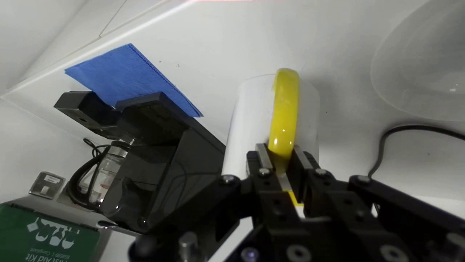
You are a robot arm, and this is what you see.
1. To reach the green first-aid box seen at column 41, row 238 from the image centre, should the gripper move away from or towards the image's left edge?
Towards
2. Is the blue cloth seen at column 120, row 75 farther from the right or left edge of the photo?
Right
